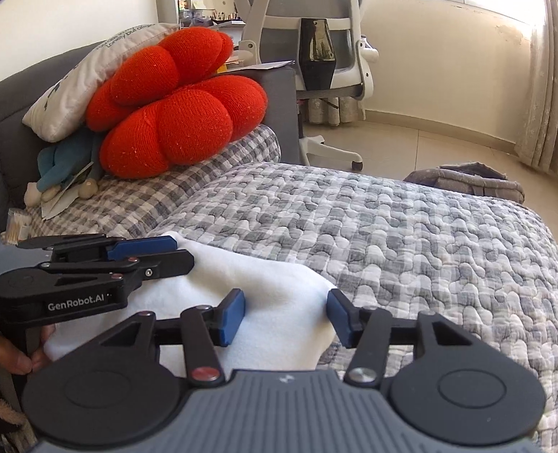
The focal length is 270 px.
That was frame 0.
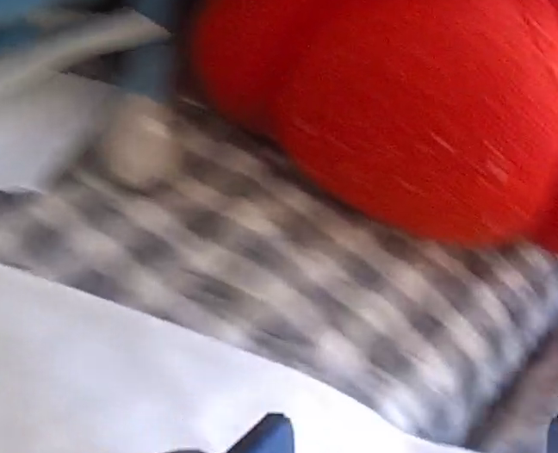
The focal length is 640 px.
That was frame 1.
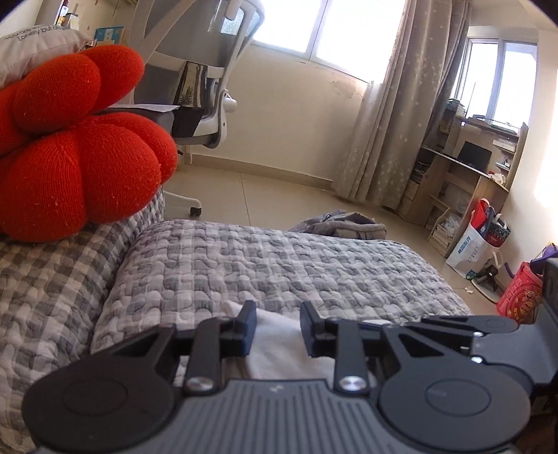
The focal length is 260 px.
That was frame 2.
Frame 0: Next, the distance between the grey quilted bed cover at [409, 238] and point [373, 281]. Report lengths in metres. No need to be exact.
0.07
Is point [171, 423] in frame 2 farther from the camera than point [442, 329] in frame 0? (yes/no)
no
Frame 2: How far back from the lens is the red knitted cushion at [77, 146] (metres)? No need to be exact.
0.23
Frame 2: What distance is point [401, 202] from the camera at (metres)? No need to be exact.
2.23
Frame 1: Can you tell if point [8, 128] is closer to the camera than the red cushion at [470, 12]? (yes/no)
no
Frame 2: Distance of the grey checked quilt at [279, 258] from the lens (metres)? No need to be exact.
0.34
